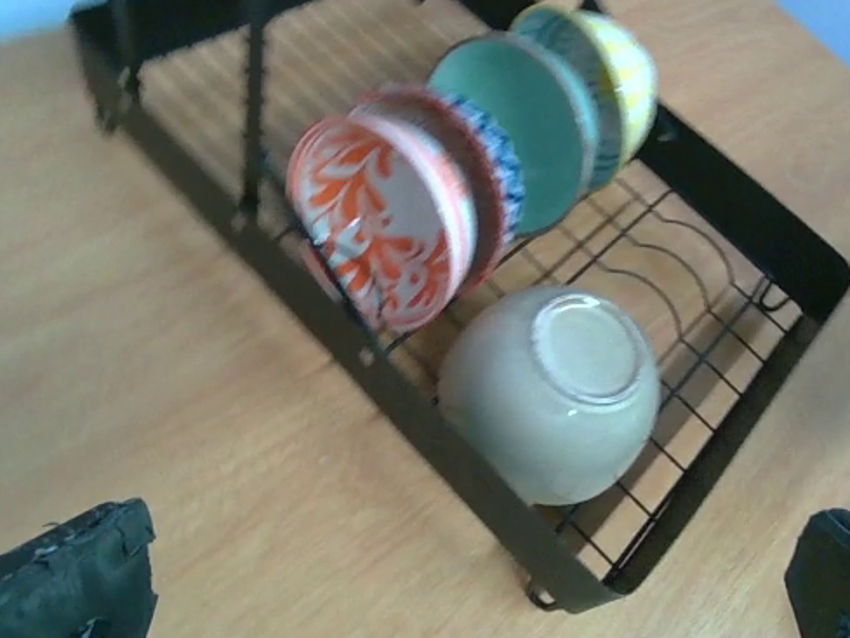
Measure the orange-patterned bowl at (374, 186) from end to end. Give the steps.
True span ~ 10.7 cm
Edges: (329, 116), (448, 300)
Span in pixels = sqrt((448 - 329)**2 + (300 - 116)**2) = 219 px
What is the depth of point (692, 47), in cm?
63.3
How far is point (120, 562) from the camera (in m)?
0.086
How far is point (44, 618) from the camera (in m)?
0.071
